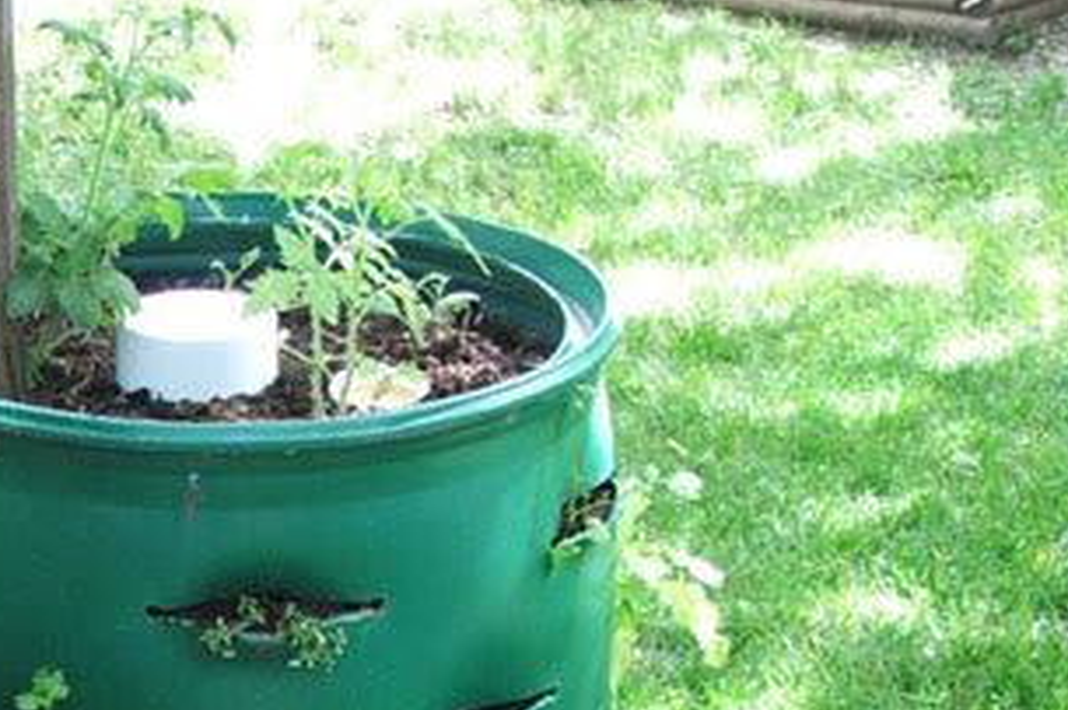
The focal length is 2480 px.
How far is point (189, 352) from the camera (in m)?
2.037
